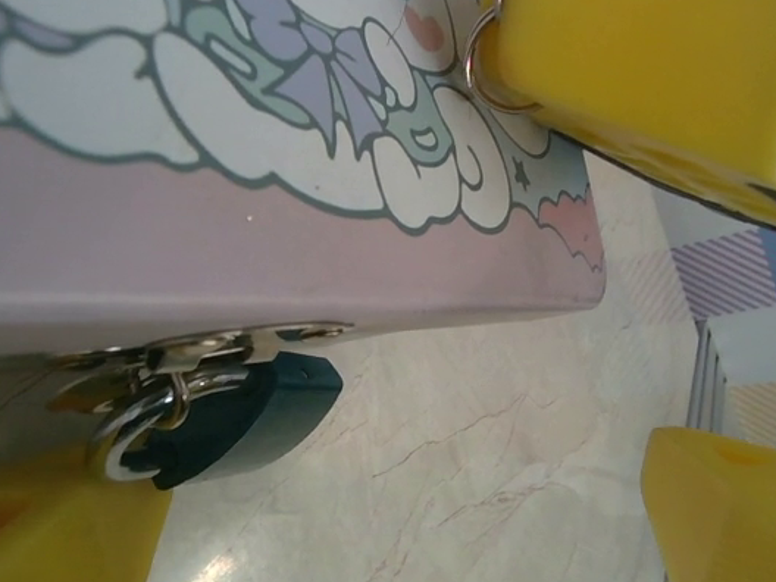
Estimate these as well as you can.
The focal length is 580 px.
[request] Are the fingertips left or right of the cartoon tin at pixel (160, 238) from this viewpoint?
[reply] right
[request] Please state whether the padlock at pixel (235, 418) is down or up from the cartoon tin at pixel (160, 238) in the image frame.
[reply] down
[request] to bring the cartoon tin at pixel (160, 238) to the padlock at pixel (235, 418), closer to camera or farther from camera?
[reply] farther
[request] gripper close to the padlock at pixel (235, 418): should it move right or left to back off?
[reply] right
